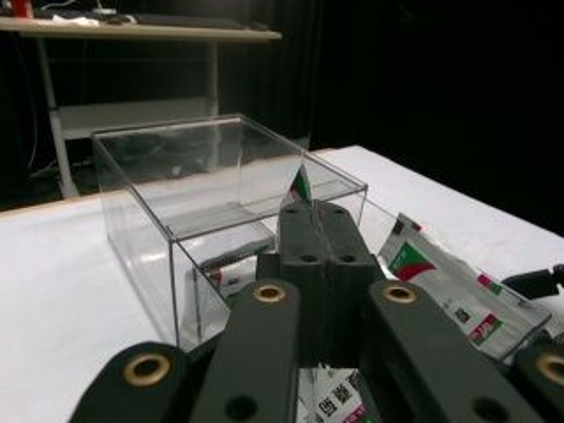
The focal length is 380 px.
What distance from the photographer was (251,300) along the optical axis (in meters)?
0.070

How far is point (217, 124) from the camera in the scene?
48.7 centimetres

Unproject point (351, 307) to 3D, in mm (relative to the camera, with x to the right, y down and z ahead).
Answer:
(15, 21, 83)

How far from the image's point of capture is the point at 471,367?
0.179 feet

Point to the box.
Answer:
(166, 201)

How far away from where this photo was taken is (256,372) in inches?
2.07

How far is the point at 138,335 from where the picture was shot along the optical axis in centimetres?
35.0

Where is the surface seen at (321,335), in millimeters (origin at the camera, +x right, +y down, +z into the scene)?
(9, 27, 83)

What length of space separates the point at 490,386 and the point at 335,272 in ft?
0.119

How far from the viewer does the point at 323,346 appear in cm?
8.4

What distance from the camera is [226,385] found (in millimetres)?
50

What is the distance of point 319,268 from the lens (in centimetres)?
8.1
